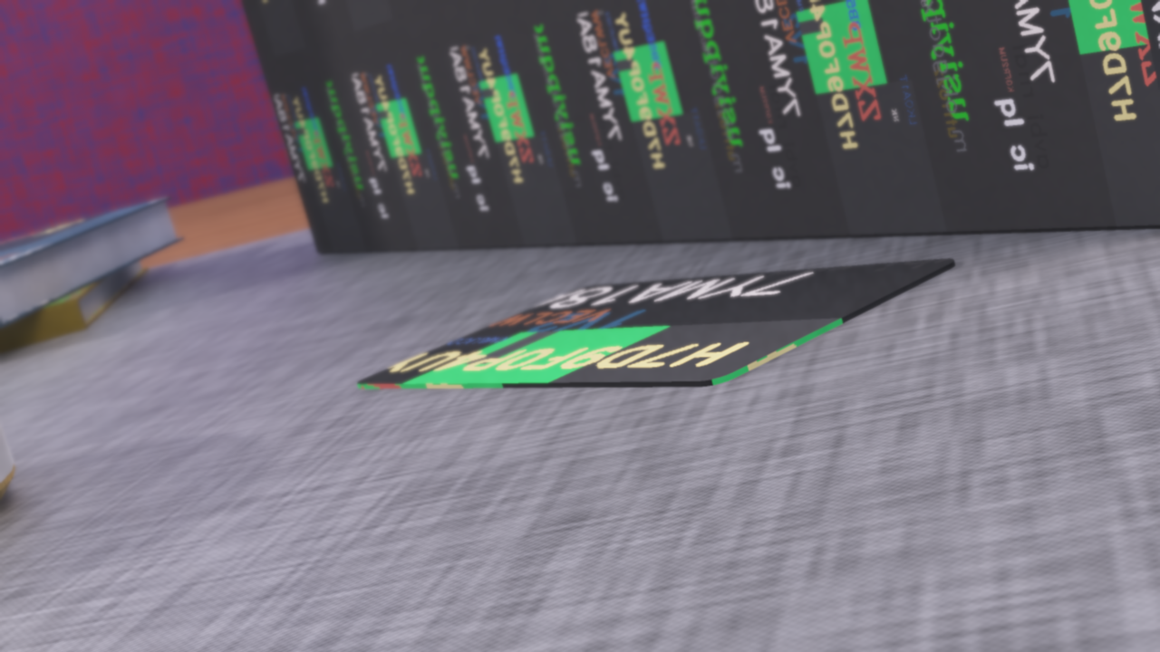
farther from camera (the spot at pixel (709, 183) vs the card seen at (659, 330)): the spot at pixel (709, 183)
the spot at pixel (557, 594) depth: 153 mm
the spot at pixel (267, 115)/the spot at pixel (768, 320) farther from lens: the spot at pixel (267, 115)
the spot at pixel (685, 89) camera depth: 316 mm
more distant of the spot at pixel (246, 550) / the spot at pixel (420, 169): the spot at pixel (420, 169)
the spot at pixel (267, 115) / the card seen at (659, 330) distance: 765 mm
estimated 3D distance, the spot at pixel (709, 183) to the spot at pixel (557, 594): 176 mm
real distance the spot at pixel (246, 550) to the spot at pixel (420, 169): 236 mm
